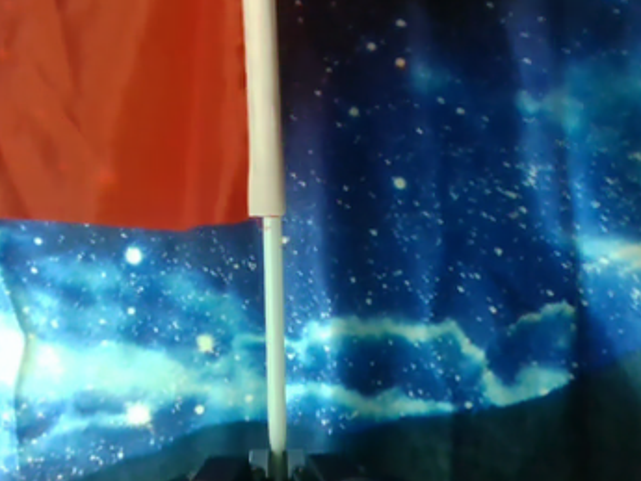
camera range to the point at column 119, row 32: 14.7 in
viewer distance to the point at column 459, row 275: 14.6 in
camera range to the point at column 183, row 4: 14.6 in
sensor-to-point at column 510, row 461 distance: 14.8 in
the point at column 12, row 80 depth value: 15.0 in
the point at column 145, row 377 z distance from camera: 15.3 in
